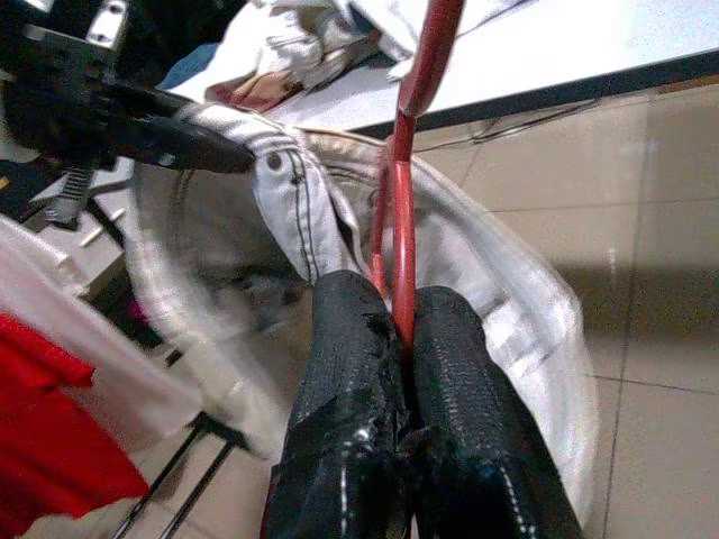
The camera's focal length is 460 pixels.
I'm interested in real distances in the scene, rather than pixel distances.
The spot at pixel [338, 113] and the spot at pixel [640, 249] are 32.4 inches apart.
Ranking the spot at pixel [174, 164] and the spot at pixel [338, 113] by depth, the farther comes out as the spot at pixel [338, 113].
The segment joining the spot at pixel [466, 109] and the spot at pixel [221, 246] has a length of 8.8 inches.
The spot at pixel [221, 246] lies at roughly 10.9 inches from the camera.
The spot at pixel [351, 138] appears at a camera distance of 9.6 inches.
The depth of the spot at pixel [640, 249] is 38.9 inches.
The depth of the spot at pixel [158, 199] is 9.6 inches.
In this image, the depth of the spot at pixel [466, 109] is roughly 14.4 inches.
